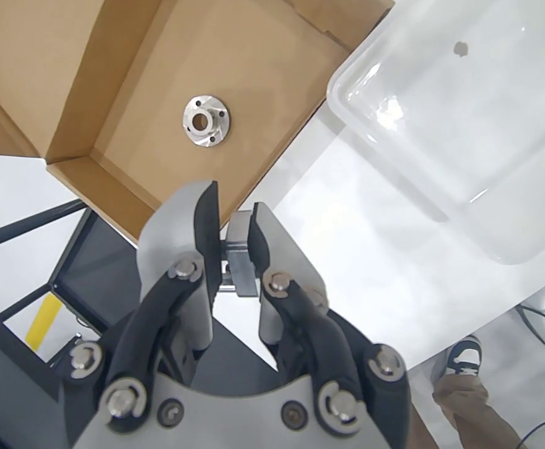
i need the depth for the spot at x=382, y=111
Reply in plain English.
It's roughly 29.9 centimetres from the lens.
Of the small grey stepped metal block near x=239, y=255 and the open brown cardboard box near x=73, y=36, which has the smaller depth? Reply in plain English.
The nearer one is the small grey stepped metal block.
At what distance from the camera does the round silver flange near x=205, y=120 appear? Reply in plain English.
That's 32.1 centimetres.
Measure the straight-line distance from the round silver flange near x=205, y=120 to the spot at x=378, y=76. Reply in plain English.
It's about 17.8 centimetres.
